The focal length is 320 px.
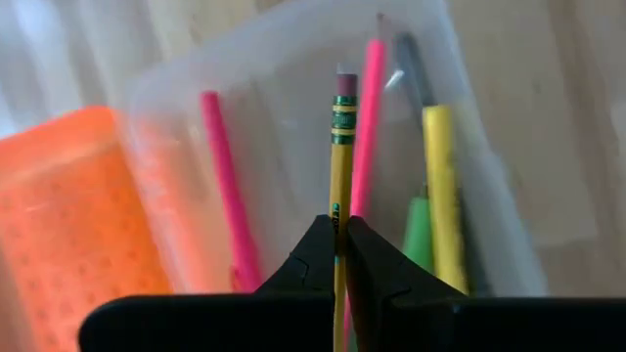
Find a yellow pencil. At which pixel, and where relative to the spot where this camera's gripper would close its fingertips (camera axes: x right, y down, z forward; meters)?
(340, 167), offset (-0.002, -0.022, -0.015)

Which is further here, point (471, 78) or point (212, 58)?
point (212, 58)

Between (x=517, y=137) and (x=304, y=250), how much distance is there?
10.6 cm

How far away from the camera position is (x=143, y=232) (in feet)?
0.569

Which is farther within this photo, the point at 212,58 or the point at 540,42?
the point at 212,58

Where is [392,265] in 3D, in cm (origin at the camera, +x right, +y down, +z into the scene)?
(1.7, 1.9, 7.0)

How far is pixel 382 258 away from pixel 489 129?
0.295 feet

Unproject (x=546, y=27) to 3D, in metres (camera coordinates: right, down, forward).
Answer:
(0.091, -0.059, 0.123)

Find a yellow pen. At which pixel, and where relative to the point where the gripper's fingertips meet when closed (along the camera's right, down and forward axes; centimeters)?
(442, 186), offset (3.9, -1.6, 1.2)

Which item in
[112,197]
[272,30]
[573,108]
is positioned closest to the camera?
[573,108]

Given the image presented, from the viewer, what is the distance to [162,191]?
16.2cm

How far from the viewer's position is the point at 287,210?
0.509 feet

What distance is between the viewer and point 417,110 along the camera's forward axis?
13.4cm

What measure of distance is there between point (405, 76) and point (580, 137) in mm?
72

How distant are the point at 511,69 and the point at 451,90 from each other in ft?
0.077

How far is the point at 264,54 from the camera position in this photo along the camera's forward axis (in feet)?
0.500

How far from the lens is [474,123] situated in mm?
133

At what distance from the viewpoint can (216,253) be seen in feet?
0.522

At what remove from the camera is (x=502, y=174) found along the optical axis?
13.2 cm
